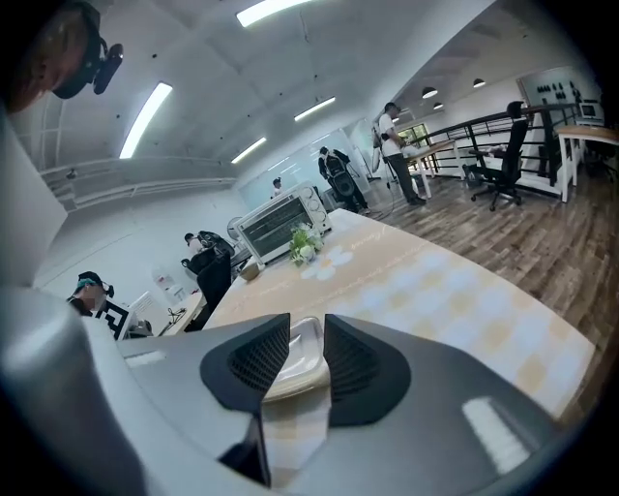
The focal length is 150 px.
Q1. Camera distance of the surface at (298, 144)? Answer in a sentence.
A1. The distance from the camera to the surface at (298, 144) is 420.2 cm.

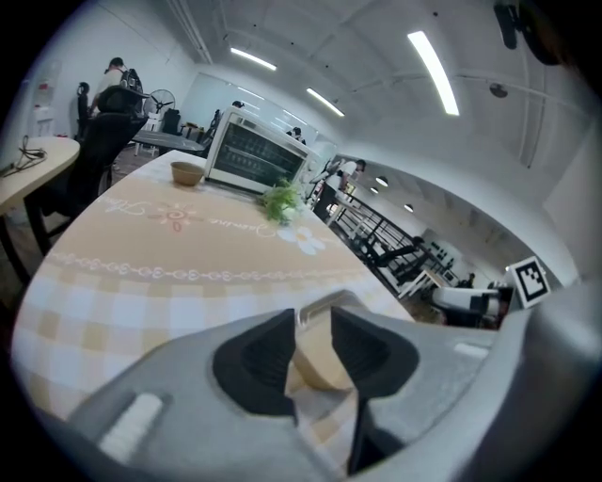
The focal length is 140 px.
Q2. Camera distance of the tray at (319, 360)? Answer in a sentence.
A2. The distance from the camera to the tray at (319, 360) is 15.5 cm.

